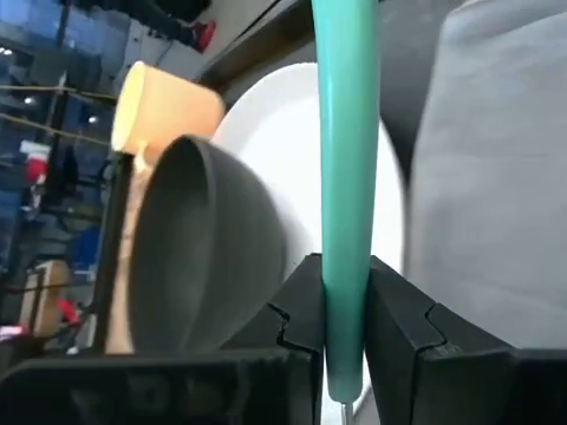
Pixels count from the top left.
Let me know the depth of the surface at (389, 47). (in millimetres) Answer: 224 mm.
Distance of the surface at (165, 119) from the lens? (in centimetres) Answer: 36.2 cm.
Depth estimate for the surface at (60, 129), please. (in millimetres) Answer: 4073 mm.
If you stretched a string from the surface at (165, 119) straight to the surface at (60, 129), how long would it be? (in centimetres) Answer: 435.9 cm.
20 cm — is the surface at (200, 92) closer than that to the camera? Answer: No.
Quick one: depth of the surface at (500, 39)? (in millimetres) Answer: 155 mm.
